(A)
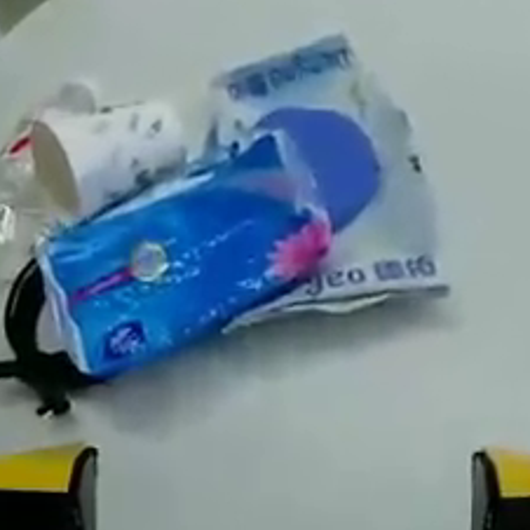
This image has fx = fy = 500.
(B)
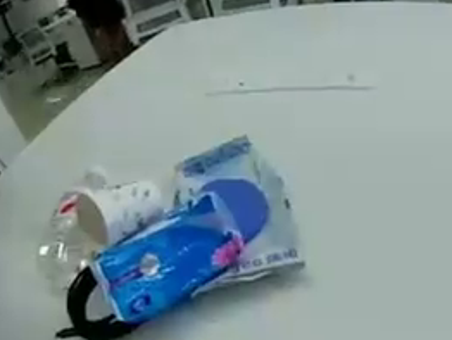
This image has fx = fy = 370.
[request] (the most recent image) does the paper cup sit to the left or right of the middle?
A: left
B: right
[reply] A
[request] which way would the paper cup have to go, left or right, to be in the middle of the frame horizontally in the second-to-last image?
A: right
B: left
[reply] A
